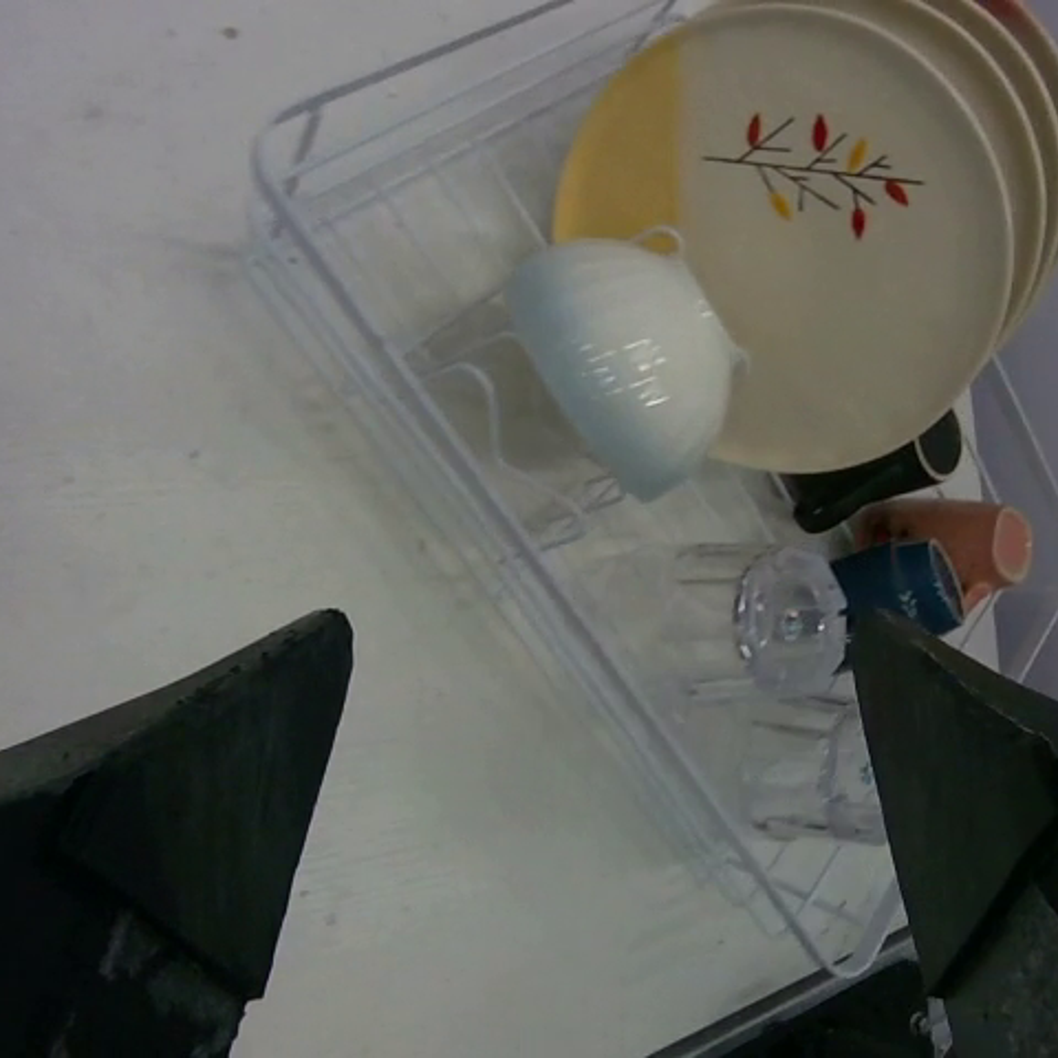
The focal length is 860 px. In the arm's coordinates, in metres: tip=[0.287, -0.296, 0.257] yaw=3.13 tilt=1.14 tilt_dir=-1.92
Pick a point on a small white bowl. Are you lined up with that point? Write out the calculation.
Small white bowl: pixel (618, 329)
Spot straight below the gripper: (254, 687)
Offset right in the picture ≈ 0.090 m
Offset up in the picture ≈ 0.131 m
Picture right, in the arm's axes = (cos(yaw), sin(yaw)) = (cos(3.13), sin(3.13)) = (-1.000, 0.012)
Picture up, in the arm's axes = (-sin(yaw), cos(yaw)) = (-0.012, -1.000)
Move = offset right × picture right + offset up × picture up = 0.090 × (-1.000, 0.012) + 0.131 × (-0.012, -1.000) = (-0.092, -0.130) m
New position = tip + move = (0.287, -0.296) + (-0.092, -0.130) = (0.195, -0.426) m
Distance to move = √((-0.092)² + (-0.130)²) = 0.159 m
Lined up (within 0.02 m)? 0.159 ≥ 0.02, so no
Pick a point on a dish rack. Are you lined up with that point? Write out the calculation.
Dish rack: pixel (397, 210)
Spot straight below the gripper: (254, 687)
Offset right in the picture ≈ 0.043 m
Offset up in the picture ≈ 0.219 m
Picture right, in the arm's axes = (cos(yaw), sin(yaw)) = (cos(3.13), sin(3.13)) = (-1.000, 0.012)
Picture up, in the arm's axes = (-sin(yaw), cos(yaw)) = (-0.012, -1.000)
Move = offset right × picture right + offset up × picture up = 0.043 × (-1.000, 0.012) + 0.219 × (-0.012, -1.000) = (-0.046, -0.218) m
New position = tip + move = (0.287, -0.296) + (-0.046, -0.218) = (0.241, -0.514) m
Distance to move = √((-0.046)² + (-0.218)²) = 0.223 m
Lined up (within 0.02 m)? 0.223 ≥ 0.02, so no
